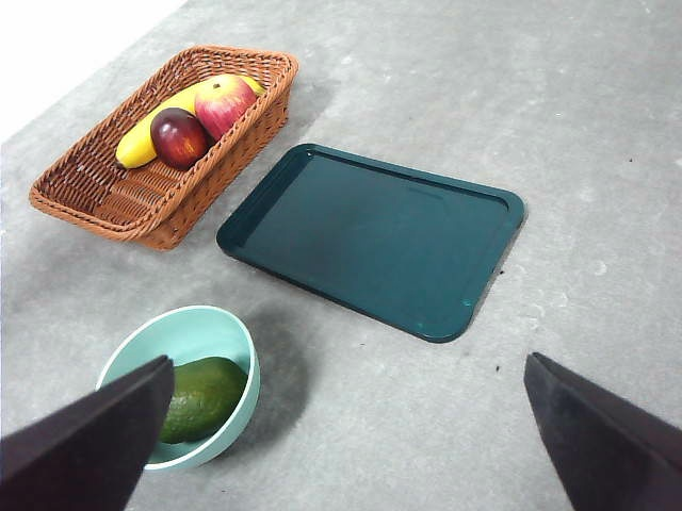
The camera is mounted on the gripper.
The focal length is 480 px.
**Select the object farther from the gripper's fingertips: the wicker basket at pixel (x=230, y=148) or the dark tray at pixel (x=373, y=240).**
the wicker basket

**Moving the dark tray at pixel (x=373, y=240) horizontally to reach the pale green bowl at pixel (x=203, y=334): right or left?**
left

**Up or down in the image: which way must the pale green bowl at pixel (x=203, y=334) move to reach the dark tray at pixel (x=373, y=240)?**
up

